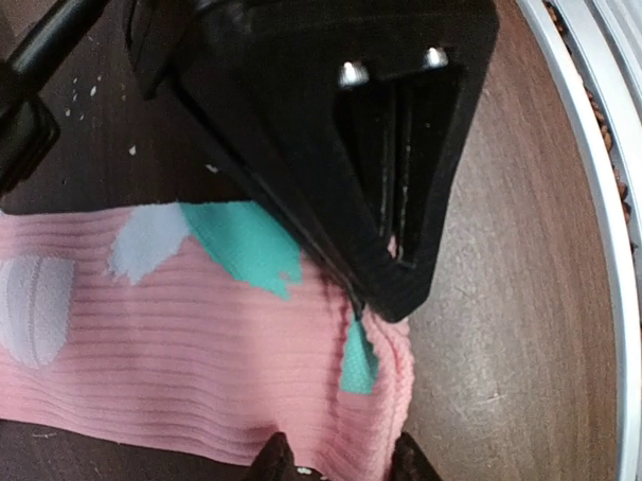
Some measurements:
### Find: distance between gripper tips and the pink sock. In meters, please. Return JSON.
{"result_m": 0.063}

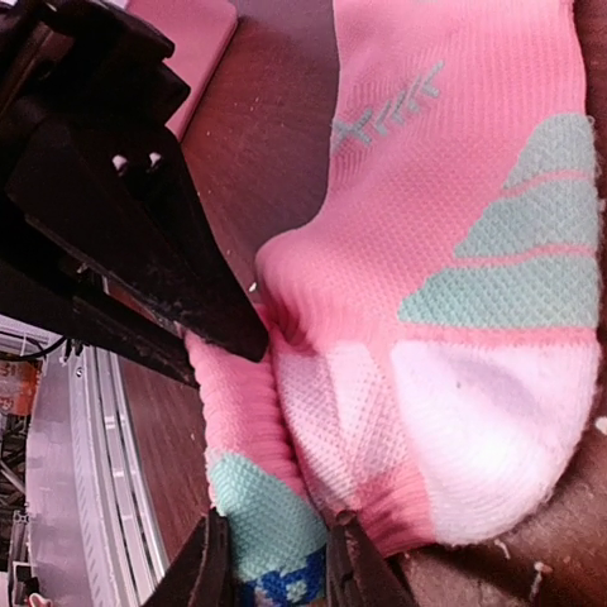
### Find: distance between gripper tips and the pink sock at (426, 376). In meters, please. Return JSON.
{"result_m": 0.050}

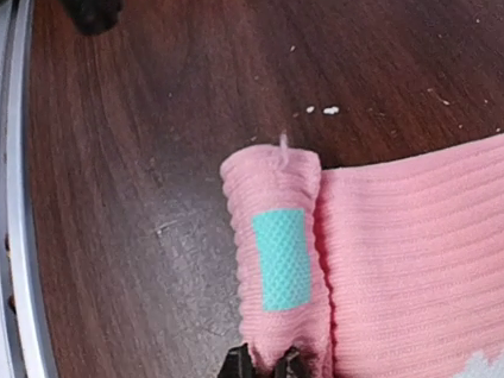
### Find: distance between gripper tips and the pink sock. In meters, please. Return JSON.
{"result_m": 0.052}

